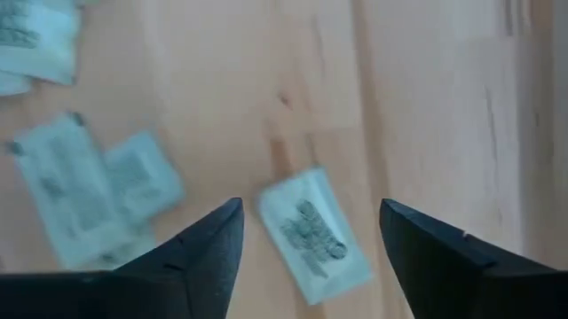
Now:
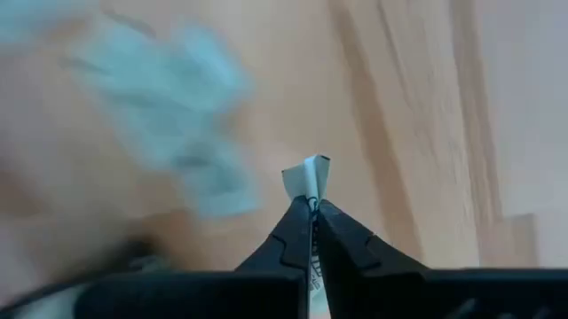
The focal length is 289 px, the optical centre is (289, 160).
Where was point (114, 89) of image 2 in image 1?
[22, 165]
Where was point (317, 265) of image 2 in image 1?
on the gripper
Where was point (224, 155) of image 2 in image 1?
[133, 248]
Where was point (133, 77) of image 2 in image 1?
[47, 157]
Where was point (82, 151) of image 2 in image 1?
out of view
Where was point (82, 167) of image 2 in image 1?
out of view
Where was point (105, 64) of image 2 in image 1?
[17, 139]
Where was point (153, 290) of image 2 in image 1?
on the gripper
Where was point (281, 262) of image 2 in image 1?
on the gripper
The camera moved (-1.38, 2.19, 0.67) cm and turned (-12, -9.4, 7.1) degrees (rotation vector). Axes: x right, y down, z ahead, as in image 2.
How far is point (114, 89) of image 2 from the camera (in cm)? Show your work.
In image 1: (22, 165)
Lens distortion: small
Without the rotation = (22, 165) rotated by (12, 9.4, -7.1) degrees = (96, 134)
Parallax in y = 134 − 89 = 45 px
Pixels from centre = 134 − 160 = -26 px
Depth = (focal length × move down − pixels from centre × move ahead) / parallax = (289 × 2.19 − (-26) × 0.67) / 45 = (632.91 − (-17.42)) / 45 = 650.33 / 45 = 14.5 cm
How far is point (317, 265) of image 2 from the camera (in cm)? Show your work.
In image 1: it moves with the camera, so can't triangulate
Estimated depth ≈ 9.5 cm
